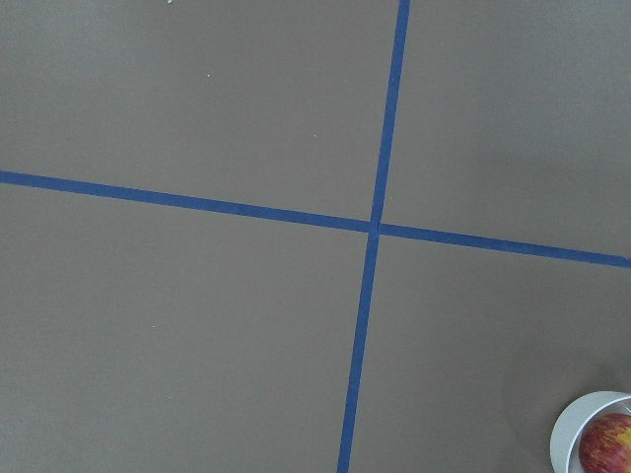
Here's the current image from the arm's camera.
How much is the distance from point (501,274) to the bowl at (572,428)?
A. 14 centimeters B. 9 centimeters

A

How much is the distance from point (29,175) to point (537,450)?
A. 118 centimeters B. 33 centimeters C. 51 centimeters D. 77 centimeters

C

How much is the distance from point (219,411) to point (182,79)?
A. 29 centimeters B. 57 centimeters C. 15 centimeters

A

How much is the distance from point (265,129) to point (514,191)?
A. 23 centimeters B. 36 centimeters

A

